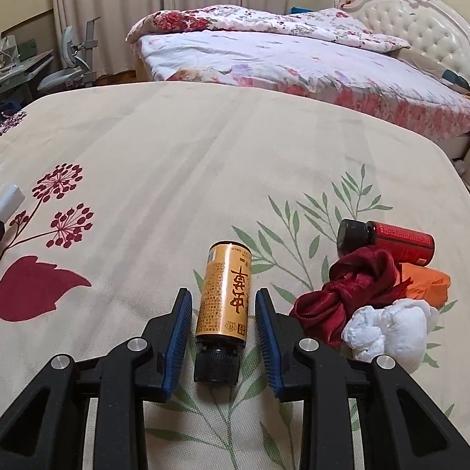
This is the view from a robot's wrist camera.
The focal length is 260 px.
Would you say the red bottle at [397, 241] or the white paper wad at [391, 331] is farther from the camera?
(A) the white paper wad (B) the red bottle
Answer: (B)
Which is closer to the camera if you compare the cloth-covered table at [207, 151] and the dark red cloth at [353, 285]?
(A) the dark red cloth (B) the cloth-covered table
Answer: (A)
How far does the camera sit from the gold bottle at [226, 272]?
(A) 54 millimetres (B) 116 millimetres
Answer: (B)
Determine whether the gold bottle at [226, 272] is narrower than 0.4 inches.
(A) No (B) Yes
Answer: (A)
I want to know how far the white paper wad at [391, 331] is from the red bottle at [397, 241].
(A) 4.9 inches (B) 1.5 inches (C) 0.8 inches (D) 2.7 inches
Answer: (D)
